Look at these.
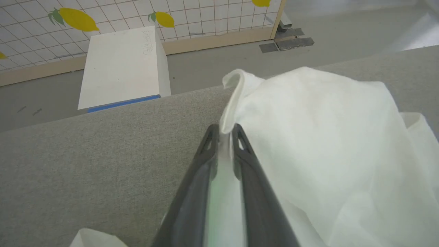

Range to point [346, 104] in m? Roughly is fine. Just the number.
0.17
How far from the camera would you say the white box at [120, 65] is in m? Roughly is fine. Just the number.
0.50
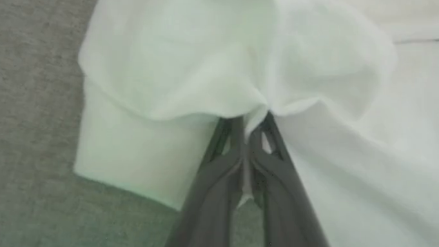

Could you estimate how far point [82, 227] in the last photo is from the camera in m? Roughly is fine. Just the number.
0.10
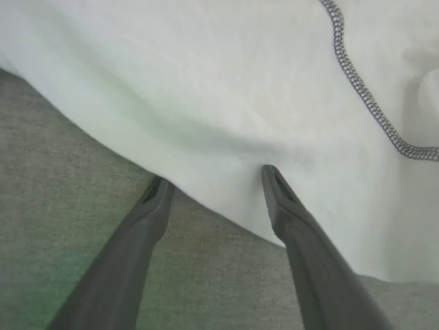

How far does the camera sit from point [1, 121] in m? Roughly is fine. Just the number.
0.08
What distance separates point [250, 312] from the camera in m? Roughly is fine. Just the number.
0.10
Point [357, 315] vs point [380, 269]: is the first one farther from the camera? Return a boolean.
False
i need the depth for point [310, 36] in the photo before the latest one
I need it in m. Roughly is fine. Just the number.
0.09
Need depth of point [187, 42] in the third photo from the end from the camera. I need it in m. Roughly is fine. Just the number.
0.66
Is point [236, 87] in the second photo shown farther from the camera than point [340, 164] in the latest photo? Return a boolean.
False
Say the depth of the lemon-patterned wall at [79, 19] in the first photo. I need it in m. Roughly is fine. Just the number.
0.49
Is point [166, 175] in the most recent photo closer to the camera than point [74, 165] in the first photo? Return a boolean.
True
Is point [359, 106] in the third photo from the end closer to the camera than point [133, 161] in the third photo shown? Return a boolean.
False
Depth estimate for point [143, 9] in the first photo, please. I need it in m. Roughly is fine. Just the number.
0.52
